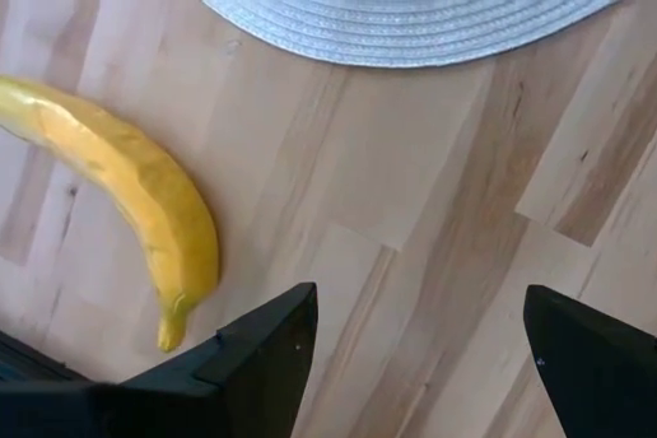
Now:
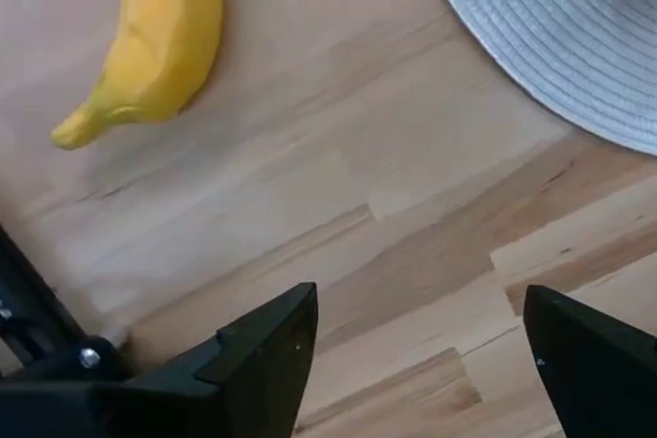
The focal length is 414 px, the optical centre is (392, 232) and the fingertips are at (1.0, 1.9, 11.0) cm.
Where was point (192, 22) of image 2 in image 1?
[179, 214]
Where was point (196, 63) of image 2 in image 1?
[201, 237]
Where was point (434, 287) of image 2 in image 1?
[489, 273]
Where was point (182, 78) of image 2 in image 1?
[199, 253]
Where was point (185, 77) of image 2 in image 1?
[201, 250]
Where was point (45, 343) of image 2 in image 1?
out of view
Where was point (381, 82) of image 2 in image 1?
[326, 150]
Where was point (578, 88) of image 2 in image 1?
[471, 27]
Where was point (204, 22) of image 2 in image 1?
[187, 209]
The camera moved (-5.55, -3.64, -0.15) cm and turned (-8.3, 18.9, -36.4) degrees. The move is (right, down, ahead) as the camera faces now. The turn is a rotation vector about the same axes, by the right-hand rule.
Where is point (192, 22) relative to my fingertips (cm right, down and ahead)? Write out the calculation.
Match in image 1: (179, 214)
Lens distortion: small
Corrected for the turn = (179, 214) rotated by (8.3, -18.9, 36.4) degrees = (54, -70)
Disparity in x = 54 - 192 = -138 px
Pixels from centre = 54 - 392 = -338 px
Depth = (focal length * move right - pixels from centre * move ahead) / disparity = (414 * (-5.55) - (-338) * (-0.15)) / (-138) = (-2297.7 - 50.7) / (-138) = -2348.4 / (-138) = 17.0 cm
Right of the camera: about -8.3 cm
Down from the camera: about -8.8 cm
From the fingertips = (right, down, depth) - fingertips = (-8.3, -8.8, 17.0) - (1.0, 1.9, 11.0) = (-9.3, -10.7, 6.0) cm
Between the fingers? no
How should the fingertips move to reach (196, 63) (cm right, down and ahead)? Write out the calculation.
Match in image 1: (201, 237)
Lens distortion: small
Corrected for the turn = (201, 237) rotated by (8.3, -18.9, 36.4) degrees = (66, -23)
Disparity in x = 66 - 196 = -130 px
Pixels from centre = 66 - 392 = -326 px
Depth = (focal length * move right - pixels from centre * move ahead) / disparity = (414 * (-5.55) - (-326) * (-0.15)) / (-130) = (-2297.7 - 48.9) / (-130) = -2346.6 / (-130) = 18.1 cm
Right of the camera = (x - centre x) * depth / focal length = (196 - 392) * 18.1 / 414 = -8.6 cm
Down from the camera = (y - centre y) * depth / focal length = (63 - 232) * 18.1 / 414 = -7.4 cm
From the fingertips = (right, down, depth) - fingertips = (-8.6, -7.4, 18.1) - (1.0, 1.9, 11.0) = (-9.6, -9.3, 7.1) cm
Between the fingers? no
